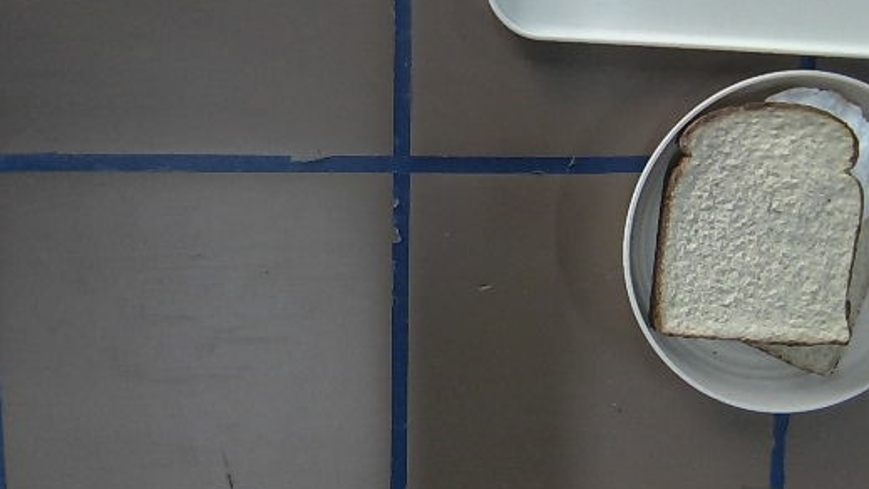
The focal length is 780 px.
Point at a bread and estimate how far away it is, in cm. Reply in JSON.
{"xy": [761, 195], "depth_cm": 45.5}
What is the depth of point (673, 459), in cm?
52.1
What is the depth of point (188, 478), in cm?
50.3
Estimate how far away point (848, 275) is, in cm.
46.2
